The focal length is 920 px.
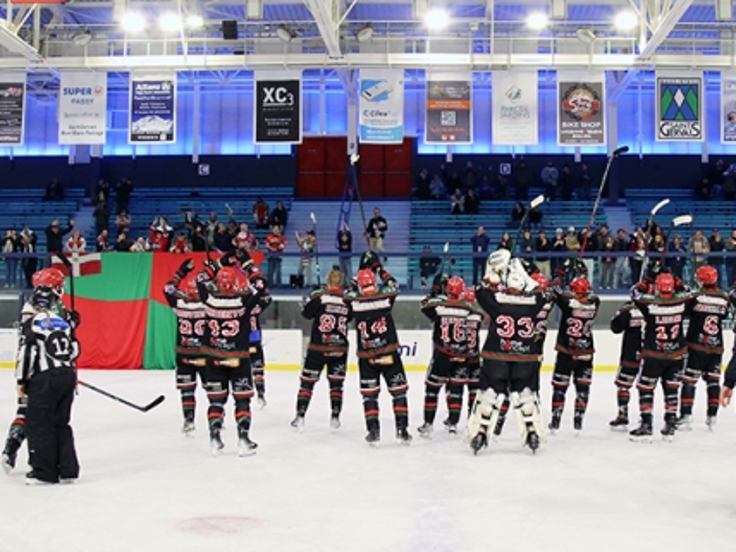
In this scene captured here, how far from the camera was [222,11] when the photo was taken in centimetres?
2401

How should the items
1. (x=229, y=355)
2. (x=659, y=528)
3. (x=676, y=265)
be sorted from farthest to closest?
(x=676, y=265) → (x=229, y=355) → (x=659, y=528)

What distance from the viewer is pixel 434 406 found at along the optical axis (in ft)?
30.5

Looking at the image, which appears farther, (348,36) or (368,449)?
(348,36)

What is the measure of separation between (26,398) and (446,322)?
3845 millimetres

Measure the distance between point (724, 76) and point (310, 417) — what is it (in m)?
13.2

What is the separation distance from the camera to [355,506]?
6106 mm

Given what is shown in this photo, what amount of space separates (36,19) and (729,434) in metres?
17.7

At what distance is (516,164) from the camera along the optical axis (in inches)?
1144

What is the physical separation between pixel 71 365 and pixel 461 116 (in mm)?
13425

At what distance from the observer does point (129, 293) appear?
16996mm

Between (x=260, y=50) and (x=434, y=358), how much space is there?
17.4 meters

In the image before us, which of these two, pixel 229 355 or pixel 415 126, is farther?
pixel 415 126

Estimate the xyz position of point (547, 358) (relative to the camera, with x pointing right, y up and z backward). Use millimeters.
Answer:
(3154, -1449, -15790)

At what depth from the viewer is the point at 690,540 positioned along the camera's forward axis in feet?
16.6

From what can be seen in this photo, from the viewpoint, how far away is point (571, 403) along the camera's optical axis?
12366 mm

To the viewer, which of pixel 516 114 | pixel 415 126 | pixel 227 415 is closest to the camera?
pixel 227 415

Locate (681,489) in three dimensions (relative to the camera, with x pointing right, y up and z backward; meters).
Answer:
(2.32, -1.58, -6.54)

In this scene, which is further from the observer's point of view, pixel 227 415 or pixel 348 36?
pixel 348 36

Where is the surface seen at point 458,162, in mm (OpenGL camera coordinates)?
(2995, 3730, -30101)

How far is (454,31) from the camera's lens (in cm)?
2442

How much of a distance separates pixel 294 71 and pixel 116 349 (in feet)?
27.6

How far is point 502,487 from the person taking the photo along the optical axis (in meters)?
6.67
